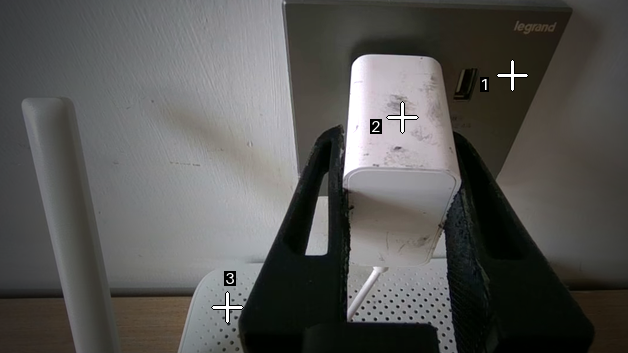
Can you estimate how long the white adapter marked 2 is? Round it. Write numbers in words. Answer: seven centimetres
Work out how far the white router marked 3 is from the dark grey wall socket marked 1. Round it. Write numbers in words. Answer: eighteen centimetres
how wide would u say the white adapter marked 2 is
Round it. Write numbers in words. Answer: three centimetres
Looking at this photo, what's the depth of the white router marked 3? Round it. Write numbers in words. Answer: twenty centimetres
